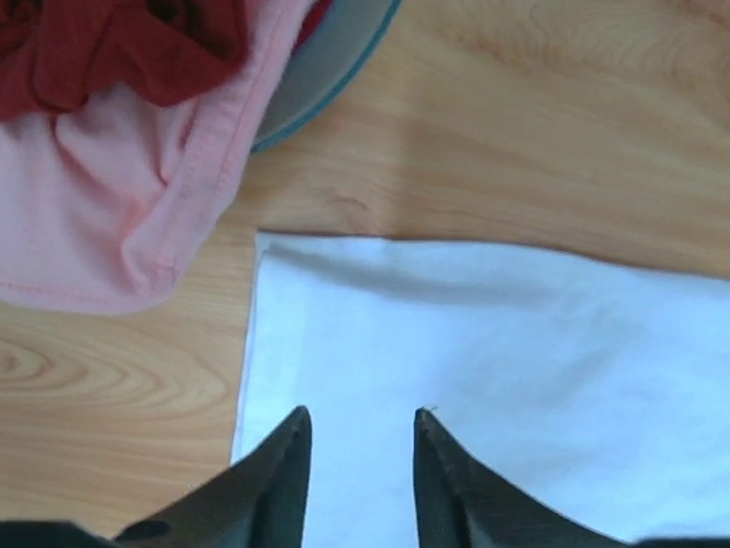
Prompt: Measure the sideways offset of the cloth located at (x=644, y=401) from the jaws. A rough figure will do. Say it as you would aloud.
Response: Right five inches.

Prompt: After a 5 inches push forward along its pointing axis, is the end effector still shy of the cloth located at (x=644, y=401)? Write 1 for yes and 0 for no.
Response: 0

